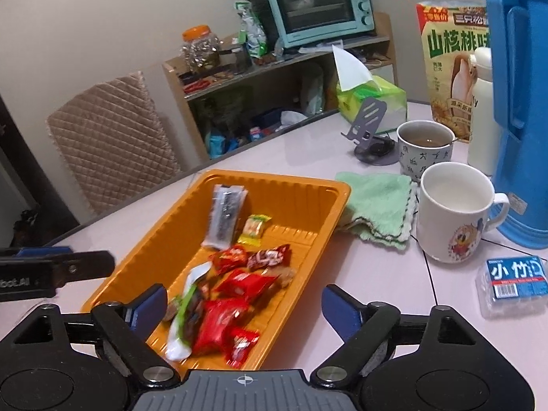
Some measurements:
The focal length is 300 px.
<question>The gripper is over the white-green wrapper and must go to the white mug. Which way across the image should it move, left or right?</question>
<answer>right</answer>
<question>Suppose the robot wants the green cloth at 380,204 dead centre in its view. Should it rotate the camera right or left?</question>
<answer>right</answer>
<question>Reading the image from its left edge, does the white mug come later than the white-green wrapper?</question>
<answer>yes</answer>
